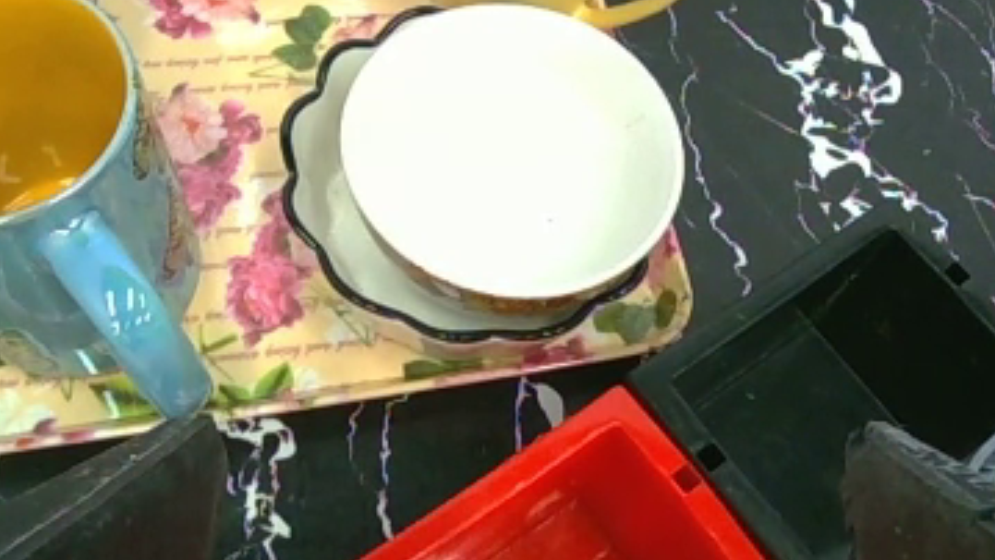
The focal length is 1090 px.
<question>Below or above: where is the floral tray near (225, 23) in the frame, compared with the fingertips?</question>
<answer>above</answer>
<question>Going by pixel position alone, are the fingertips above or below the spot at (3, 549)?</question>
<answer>above</answer>
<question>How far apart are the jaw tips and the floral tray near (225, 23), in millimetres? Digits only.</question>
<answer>363</answer>
